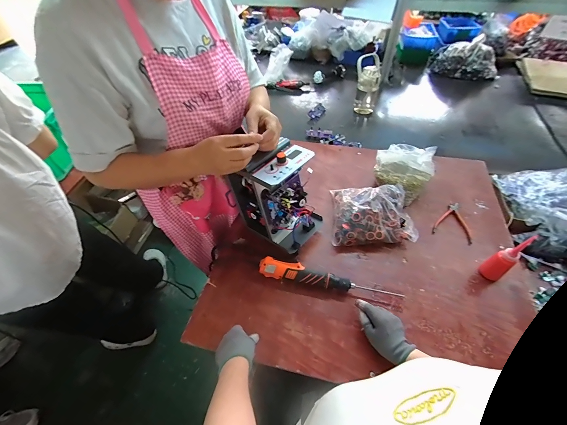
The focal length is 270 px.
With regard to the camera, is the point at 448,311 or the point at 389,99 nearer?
the point at 448,311

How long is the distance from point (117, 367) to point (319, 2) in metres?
1.928

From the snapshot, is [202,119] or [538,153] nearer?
[202,119]

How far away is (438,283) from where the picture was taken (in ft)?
2.228

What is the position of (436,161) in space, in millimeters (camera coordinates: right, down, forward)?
(541, -179, 947)

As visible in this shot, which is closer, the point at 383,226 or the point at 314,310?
the point at 314,310

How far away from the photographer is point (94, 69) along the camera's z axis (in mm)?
457

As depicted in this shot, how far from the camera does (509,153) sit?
1132mm

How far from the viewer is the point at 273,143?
593mm

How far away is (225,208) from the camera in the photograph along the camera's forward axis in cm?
78.7

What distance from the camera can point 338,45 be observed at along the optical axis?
5.165 ft

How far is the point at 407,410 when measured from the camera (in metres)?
0.243

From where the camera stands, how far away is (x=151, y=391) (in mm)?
1167

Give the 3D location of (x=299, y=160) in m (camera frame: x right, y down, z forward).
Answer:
(0.037, -0.119, 0.613)

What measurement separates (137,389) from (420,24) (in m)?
2.476

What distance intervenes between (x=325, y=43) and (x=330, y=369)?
165.2 cm

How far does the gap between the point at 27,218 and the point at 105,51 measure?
0.417 metres

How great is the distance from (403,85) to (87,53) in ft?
4.869

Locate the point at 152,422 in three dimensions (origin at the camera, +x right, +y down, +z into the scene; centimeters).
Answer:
(-53.4, 86.0, 109.6)

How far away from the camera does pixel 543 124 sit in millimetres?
1236

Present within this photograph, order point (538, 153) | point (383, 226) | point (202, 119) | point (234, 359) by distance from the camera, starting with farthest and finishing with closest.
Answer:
point (538, 153) → point (383, 226) → point (202, 119) → point (234, 359)

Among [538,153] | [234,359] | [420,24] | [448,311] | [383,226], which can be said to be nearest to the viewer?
[234,359]

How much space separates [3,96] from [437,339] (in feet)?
3.535
